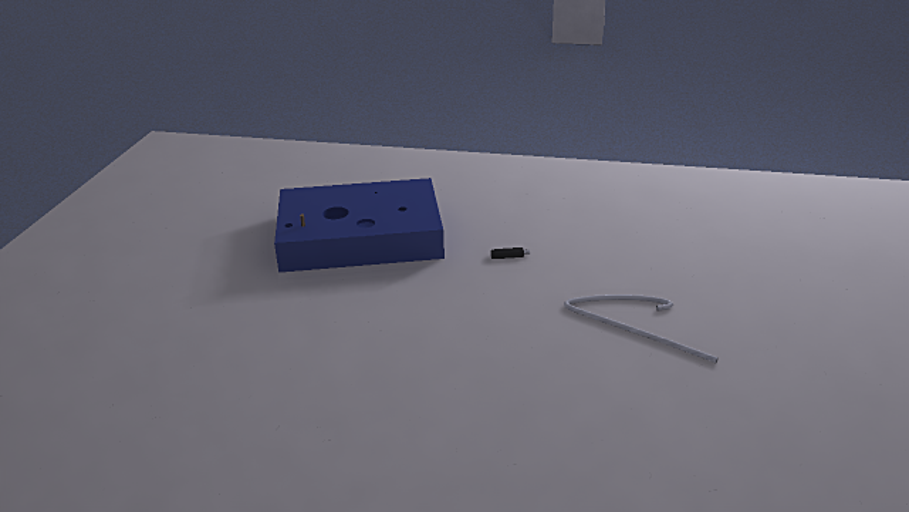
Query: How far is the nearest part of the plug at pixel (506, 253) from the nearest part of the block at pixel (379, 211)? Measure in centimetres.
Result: Approximately 5.2 centimetres
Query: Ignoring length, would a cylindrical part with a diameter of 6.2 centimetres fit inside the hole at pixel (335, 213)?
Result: No
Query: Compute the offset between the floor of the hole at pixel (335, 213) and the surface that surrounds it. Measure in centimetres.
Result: Approximately 1.3 centimetres
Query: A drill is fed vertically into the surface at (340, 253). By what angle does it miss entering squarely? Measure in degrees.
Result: Approximately 90 deg
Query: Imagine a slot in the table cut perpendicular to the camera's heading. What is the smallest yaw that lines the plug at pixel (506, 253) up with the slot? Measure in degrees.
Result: Approximately 6 deg
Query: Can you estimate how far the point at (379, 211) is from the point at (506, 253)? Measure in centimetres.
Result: Approximately 15.3 centimetres
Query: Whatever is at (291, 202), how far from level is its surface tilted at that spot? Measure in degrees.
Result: Approximately 0 deg
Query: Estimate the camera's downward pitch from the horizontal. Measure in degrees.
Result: Approximately 31 deg
